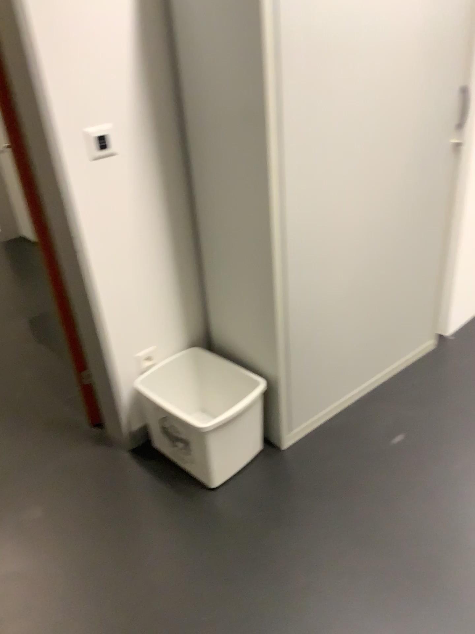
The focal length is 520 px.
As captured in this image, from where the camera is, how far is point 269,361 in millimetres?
1791

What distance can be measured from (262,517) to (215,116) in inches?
50.2

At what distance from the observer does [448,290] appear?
7.99ft

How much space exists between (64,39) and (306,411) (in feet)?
4.93

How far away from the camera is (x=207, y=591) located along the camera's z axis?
1.52 metres

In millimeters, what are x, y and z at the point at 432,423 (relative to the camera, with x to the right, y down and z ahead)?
(775, 447, 2059)

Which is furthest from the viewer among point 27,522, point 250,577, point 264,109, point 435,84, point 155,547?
point 435,84

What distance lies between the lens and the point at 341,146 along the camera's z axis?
1.67 metres

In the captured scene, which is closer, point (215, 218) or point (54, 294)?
point (215, 218)

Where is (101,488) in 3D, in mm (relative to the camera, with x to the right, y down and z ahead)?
(-489, 643, 1890)

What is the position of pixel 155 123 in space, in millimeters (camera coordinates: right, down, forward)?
(-266, -614, 1722)

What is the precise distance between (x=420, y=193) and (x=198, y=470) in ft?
4.49

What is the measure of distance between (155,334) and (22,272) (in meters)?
2.24

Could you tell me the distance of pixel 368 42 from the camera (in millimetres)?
1594

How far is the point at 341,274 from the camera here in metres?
1.91

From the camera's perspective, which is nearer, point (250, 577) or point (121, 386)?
point (250, 577)

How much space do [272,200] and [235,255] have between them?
245mm

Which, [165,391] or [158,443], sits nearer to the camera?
[158,443]

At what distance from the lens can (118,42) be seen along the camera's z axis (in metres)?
1.55

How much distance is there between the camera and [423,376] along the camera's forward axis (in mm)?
2322

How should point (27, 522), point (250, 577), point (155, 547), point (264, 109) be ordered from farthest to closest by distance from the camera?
point (27, 522), point (155, 547), point (250, 577), point (264, 109)

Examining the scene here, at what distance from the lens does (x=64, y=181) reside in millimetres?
1554

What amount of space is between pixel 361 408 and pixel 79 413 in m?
1.20
